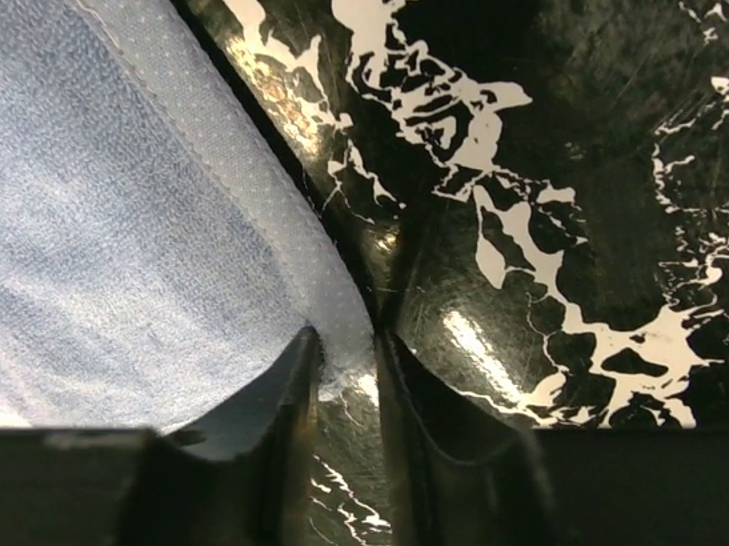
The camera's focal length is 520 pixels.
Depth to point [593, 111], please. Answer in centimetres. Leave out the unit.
10.3

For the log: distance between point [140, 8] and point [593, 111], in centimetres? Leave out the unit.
8.9

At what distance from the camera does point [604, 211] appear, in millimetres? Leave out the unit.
116

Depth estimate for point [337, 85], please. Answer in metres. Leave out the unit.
0.105

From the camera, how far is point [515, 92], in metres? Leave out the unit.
0.102

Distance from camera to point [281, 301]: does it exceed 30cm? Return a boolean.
False

